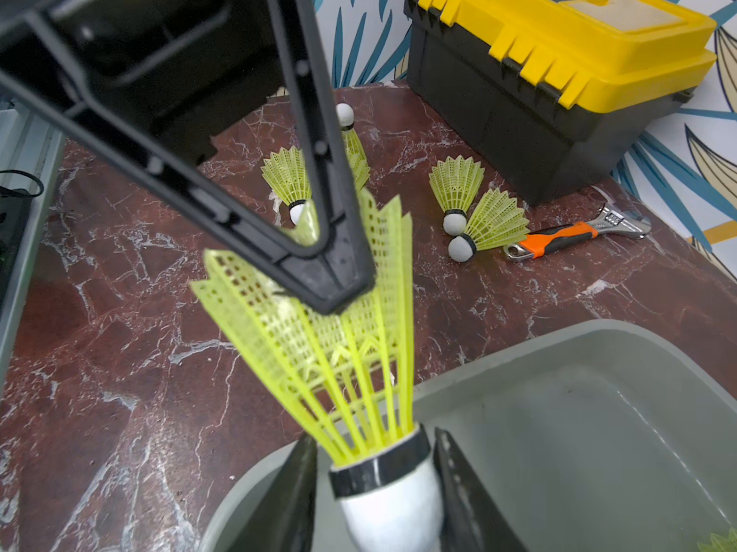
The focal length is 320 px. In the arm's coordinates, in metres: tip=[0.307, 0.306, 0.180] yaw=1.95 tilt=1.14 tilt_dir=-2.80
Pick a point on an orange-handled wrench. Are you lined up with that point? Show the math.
Orange-handled wrench: at (564, 234)
Going straight down, the gripper lands at: (375, 447)
Offset right in the picture ≈ 0.231 m
Offset up in the picture ≈ 0.237 m
Picture right, in the arm's axes = (cos(yaw), sin(yaw)) = (cos(1.95), sin(1.95)) = (-0.370, 0.929)
Picture up, in the arm's axes = (-sin(yaw), cos(yaw)) = (-0.929, -0.370)
Move = offset right × picture right + offset up × picture up = 0.231 × (-0.370, 0.929) + 0.237 × (-0.929, -0.370) = (-0.306, 0.127) m
Goal = tip + move = (0.307, 0.306) + (-0.306, 0.127) = (0.001, 0.433) m
Length of the move = √((-0.306)² + 0.127²) = 0.331 m
Lined up (within 0.02 m)? 0.331 ≥ 0.02, so no
